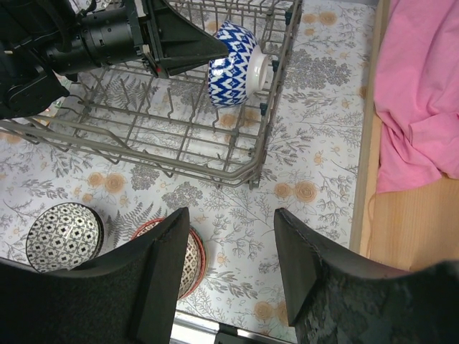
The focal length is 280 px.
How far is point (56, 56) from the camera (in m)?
0.310
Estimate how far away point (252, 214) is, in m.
0.496
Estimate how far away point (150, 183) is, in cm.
53.0
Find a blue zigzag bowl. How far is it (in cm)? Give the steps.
Position in the image: (237, 75)
Edges: (229, 106), (247, 30)
Size in the image = √((247 − 229)² + (106 − 30)²) = 78 px
True size ≈ 9.7 cm
Depth = focal length × true size / size in the image = 280 × 9.7 / 78 = 34.8 cm
